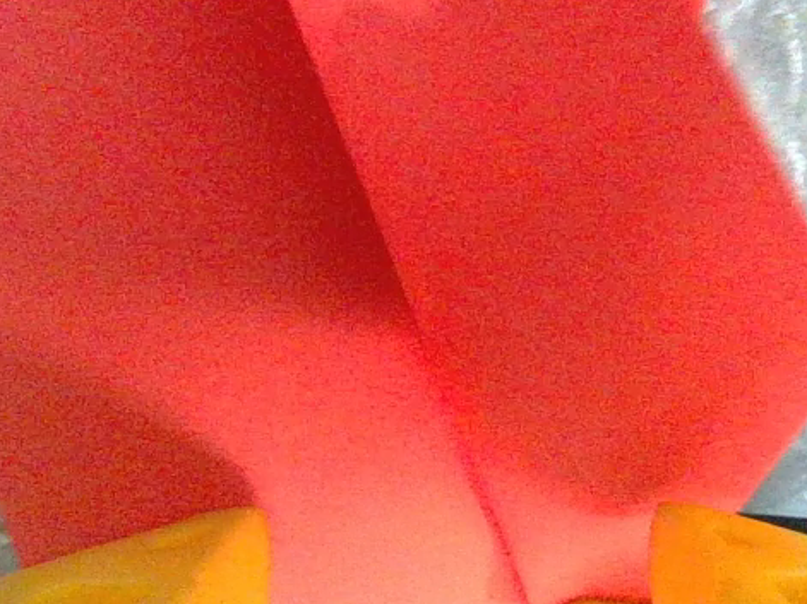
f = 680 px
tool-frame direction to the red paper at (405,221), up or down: Up.
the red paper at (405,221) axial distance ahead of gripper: 1.0 centimeters.
